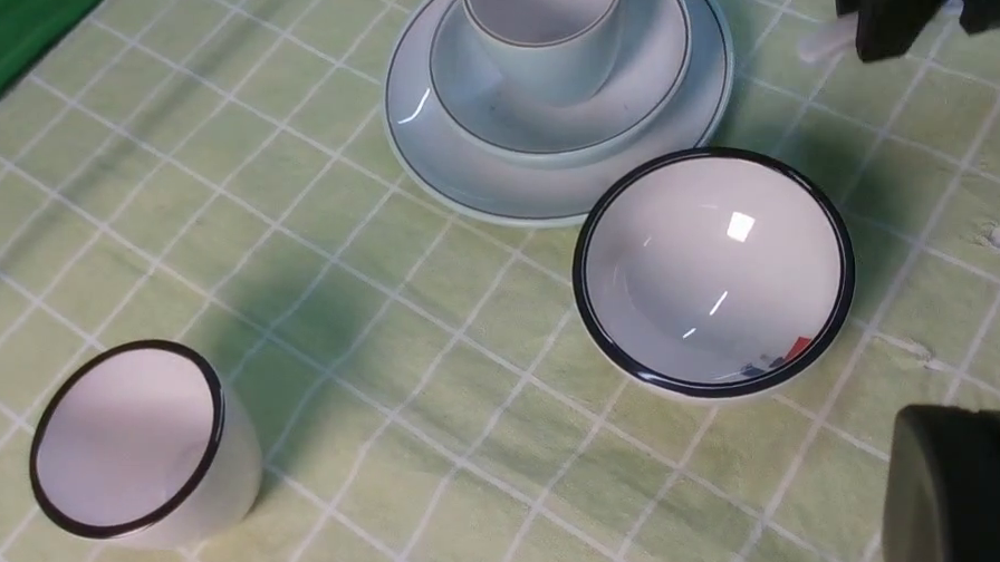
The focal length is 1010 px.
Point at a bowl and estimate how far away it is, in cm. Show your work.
Pixel: (712, 267)
Endpoints: (574, 297), (852, 251)
Size in the image = √((852 - 574)² + (297 - 251)²) = 282 px
Actual size ≈ 11.3 cm
Distance = focal length × actual size / size in the image = 1010 × 11.3 / 282 = 40.5 cm
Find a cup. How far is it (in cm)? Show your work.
Pixel: (146, 459)
Endpoints: (146, 340), (146, 548)
Size in the image = 548 - 340 = 208 px
Actual size ≈ 7.8 cm
Distance = focal length × actual size / size in the image = 1010 × 7.8 / 208 = 37.9 cm
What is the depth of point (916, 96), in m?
0.50
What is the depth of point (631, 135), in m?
0.48
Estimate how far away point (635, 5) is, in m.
0.51
